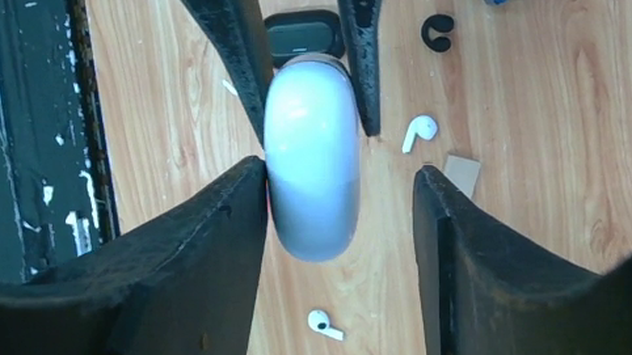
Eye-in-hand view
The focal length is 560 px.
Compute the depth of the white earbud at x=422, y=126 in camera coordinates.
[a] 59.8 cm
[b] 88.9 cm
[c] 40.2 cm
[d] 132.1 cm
[c] 40.2 cm
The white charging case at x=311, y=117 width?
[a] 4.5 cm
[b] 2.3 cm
[b] 2.3 cm
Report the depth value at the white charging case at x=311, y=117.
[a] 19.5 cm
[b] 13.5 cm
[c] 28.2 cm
[b] 13.5 cm
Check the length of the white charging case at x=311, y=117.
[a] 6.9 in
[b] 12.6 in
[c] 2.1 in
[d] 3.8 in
[c] 2.1 in
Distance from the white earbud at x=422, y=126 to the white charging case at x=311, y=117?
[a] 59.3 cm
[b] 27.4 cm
[b] 27.4 cm
